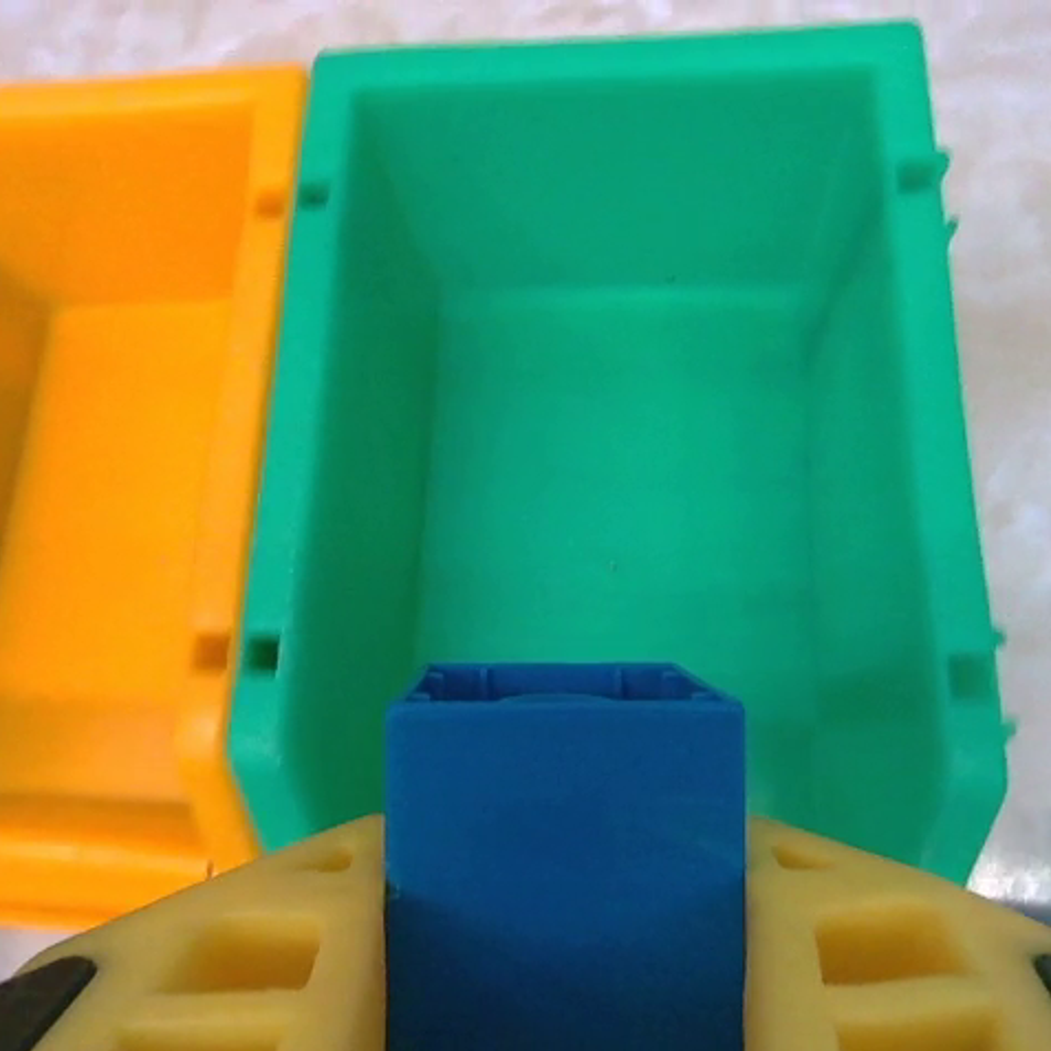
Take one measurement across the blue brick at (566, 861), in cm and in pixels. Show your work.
Actual size ~ 2.9 cm
Opposite edges: (388, 861), (743, 861)
Size in pixels = 743 - 388 = 355 px
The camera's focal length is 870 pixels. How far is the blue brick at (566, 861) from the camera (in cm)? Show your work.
Depth = focal length * actual size / size in pixels = 870 * 2.9 / 355 = 7.1 cm
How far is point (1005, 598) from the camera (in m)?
0.21
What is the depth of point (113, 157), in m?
0.20
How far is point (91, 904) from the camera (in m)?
0.18
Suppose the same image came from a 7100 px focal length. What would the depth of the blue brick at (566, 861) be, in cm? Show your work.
Depth = focal length * actual size / size in pixels = 7100 * 2.9 / 355 = 58.0 cm
